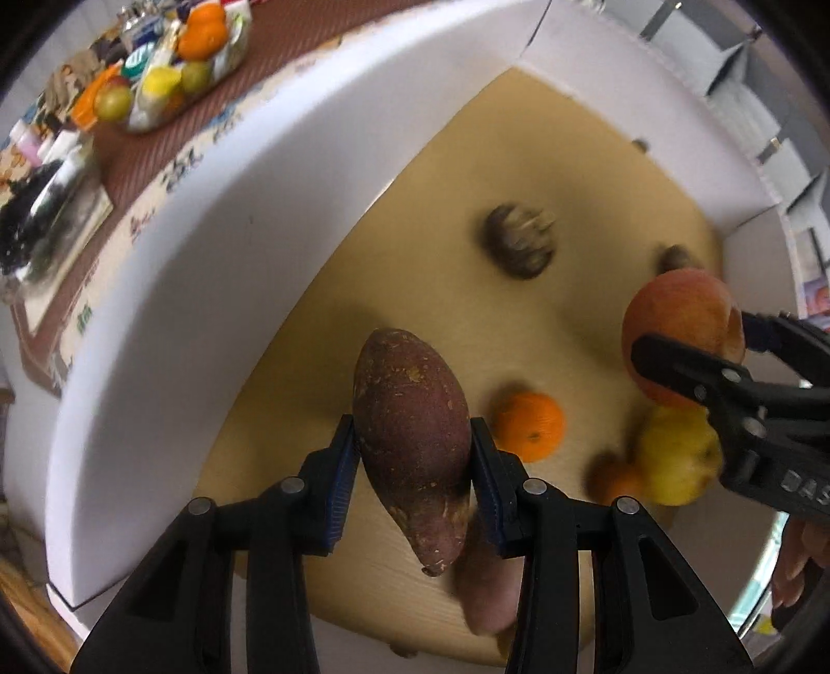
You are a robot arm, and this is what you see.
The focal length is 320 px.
**Question:** A tool is carried from the sweet potato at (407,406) straight over to the red apple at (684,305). Does it head left or right in the picture?
A: right
B: left
**Answer:** A: right

**Question:** Which vertical edge of the frame is the closest one to the red apple, right or left?
A: right
B: left
**Answer:** A: right

